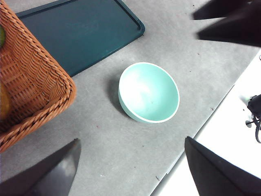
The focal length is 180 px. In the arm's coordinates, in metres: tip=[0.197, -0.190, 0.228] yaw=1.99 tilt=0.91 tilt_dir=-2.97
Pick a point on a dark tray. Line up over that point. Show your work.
Dark tray: pixel (82, 33)
Spot straight below the gripper: (95, 178)
Error right in the image ≈ -0.058 m
Error up in the image ≈ 0.281 m
Image right, in the arm's axes = (cos(yaw), sin(yaw)) = (cos(1.99), sin(1.99)) = (-0.407, 0.913)
Image up, in the arm's axes = (-sin(yaw), cos(yaw)) = (-0.913, -0.407)
Move = error right × image right + error up × image up = -0.058 × (-0.407, 0.913) + 0.281 × (-0.913, -0.407) = (-0.233, -0.167) m
New position = tip + move = (0.197, -0.190) + (-0.233, -0.167) = (-0.036, -0.357) m
Distance to move = √((-0.233)² + (-0.167)²) = 0.287 m
Lined up before moving (within 0.02 m)? 0.287 ≥ 0.02, so no
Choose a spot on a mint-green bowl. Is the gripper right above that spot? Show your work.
Mint-green bowl: pixel (148, 92)
Spot straight below the gripper: (95, 178)
Error right in the image ≈ 0.098 m
Error up in the image ≈ 0.174 m
Image right, in the arm's axes = (cos(yaw), sin(yaw)) = (cos(1.99), sin(1.99)) = (-0.407, 0.913)
Image up, in the arm's axes = (-sin(yaw), cos(yaw)) = (-0.913, -0.407)
Move = error right × image right + error up × image up = 0.098 × (-0.407, 0.913) + 0.174 × (-0.913, -0.407) = (-0.199, 0.019) m
New position = tip + move = (0.197, -0.190) + (-0.199, 0.019) = (-0.002, -0.171) m
Distance to move = √((-0.199)² + 0.019²) = 0.200 m
Lined up (within 0.02 m)? 0.200 ≥ 0.02, so no
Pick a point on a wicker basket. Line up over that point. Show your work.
Wicker basket: pixel (33, 94)
Spot straight below the gripper: (95, 178)
Error right in the image ≈ -0.116 m
Error up in the image ≈ 0.122 m
Image right, in the arm's axes = (cos(yaw), sin(yaw)) = (cos(1.99), sin(1.99)) = (-0.407, 0.913)
Image up, in the arm's axes = (-sin(yaw), cos(yaw)) = (-0.913, -0.407)
Move = error right × image right + error up × image up = -0.116 × (-0.407, 0.913) + 0.122 × (-0.913, -0.407) = (-0.064, -0.156) m
New position = tip + move = (0.197, -0.190) + (-0.064, -0.156) = (0.133, -0.346) m
Distance to move = √((-0.064)² + (-0.156)²) = 0.169 m
Lined up before moving (within 0.02 m)? 0.169 ≥ 0.02, so no
